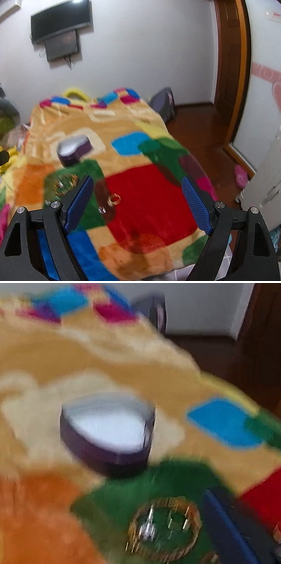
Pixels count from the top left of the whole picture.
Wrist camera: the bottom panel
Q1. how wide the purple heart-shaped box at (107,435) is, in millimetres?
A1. approx. 92 mm

